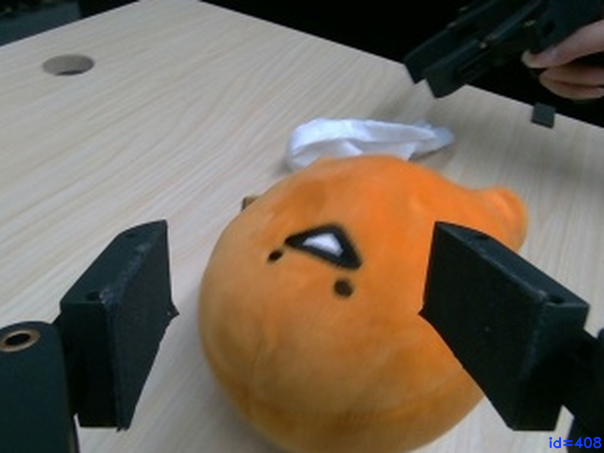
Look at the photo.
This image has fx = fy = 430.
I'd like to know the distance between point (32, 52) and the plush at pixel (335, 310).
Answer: 0.456 metres
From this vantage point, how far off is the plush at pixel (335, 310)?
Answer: 0.136 metres
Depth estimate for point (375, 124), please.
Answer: 0.338 metres
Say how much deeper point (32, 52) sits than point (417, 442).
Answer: 0.274 metres
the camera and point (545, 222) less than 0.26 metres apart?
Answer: no
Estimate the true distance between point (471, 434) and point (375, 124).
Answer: 0.217 metres
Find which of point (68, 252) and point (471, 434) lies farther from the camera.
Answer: point (68, 252)
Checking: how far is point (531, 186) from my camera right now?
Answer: 0.371 metres
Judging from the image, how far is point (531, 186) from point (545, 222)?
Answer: 0.044 metres
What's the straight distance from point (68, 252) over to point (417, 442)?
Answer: 0.214 metres
